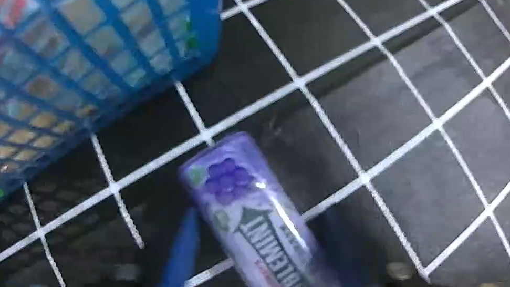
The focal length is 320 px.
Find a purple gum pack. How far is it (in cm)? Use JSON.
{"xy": [266, 233], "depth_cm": 10.1}
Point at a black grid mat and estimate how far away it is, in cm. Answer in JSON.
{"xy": [418, 64], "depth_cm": 14.4}
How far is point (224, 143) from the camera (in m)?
0.111
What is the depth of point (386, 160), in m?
0.130
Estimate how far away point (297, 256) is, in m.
0.099
